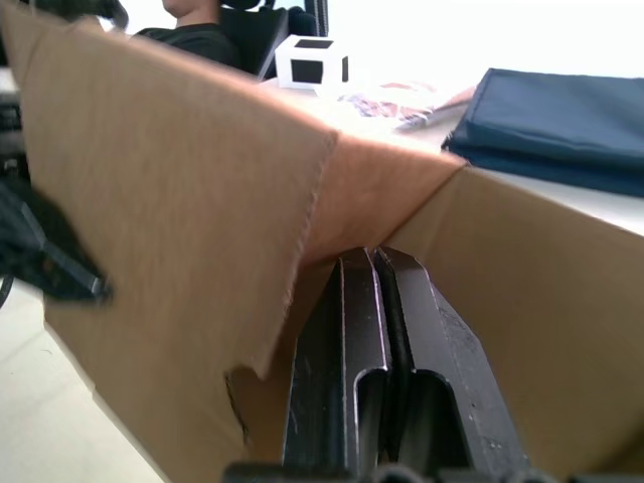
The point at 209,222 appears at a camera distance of 3.0in.
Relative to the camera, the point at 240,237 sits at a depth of 2.9in.
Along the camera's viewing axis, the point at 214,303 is 3.2in out.
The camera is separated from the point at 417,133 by 20.8in.
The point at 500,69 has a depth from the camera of 21.1in.
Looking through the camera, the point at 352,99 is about 22.8in away.
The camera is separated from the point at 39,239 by 4.4in.
